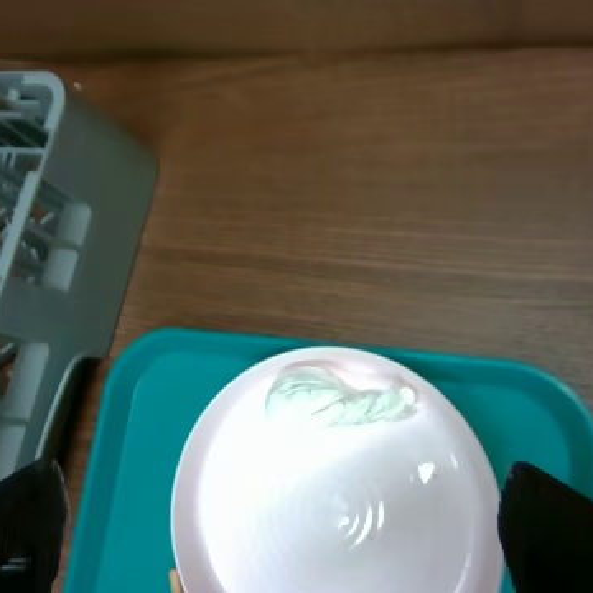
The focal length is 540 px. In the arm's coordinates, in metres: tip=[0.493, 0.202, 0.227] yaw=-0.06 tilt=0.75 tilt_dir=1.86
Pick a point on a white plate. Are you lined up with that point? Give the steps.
White plate: at (335, 509)
Going straight down, the gripper lands at: (401, 456)
Error right in the picture ≈ -0.039 m
Error up in the picture ≈ -0.030 m
Picture right, in the arm's axes = (cos(yaw), sin(yaw)) = (cos(-0.06), sin(-0.06)) = (0.998, -0.060)
Picture up, in the arm's axes = (-sin(yaw), cos(yaw)) = (0.060, 0.998)
Move = error right × picture right + error up × picture up = -0.039 × (0.998, -0.060) + (-0.030) × (0.060, 0.998) = (-0.041, -0.028) m
Target = tip + move = (0.493, 0.202) + (-0.041, -0.028) = (0.452, 0.174) m
Distance to move = √((-0.041)² + (-0.028)²) = 0.050 m
Lined up (within 0.02 m)? 0.050 ≥ 0.02, so no
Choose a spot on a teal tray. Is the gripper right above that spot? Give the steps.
Teal tray: at (527, 417)
Going straight down, the gripper lands at: (401, 456)
Error right in the picture ≈ 0.069 m
Error up in the picture ≈ 0.020 m
Picture right, in the arm's axes = (cos(yaw), sin(yaw)) = (cos(-0.06), sin(-0.06)) = (0.998, -0.060)
Picture up, in the arm's axes = (-sin(yaw), cos(yaw)) = (0.060, 0.998)
Move = error right × picture right + error up × picture up = 0.069 × (0.998, -0.060) + 0.020 × (0.060, 0.998) = (0.070, 0.016) m
Target = tip + move = (0.493, 0.202) + (0.070, 0.016) = (0.563, 0.218) m
Distance to move = √(0.070² + 0.016²) = 0.072 m
Lined up (within 0.02 m)? 0.072 ≥ 0.02, so no
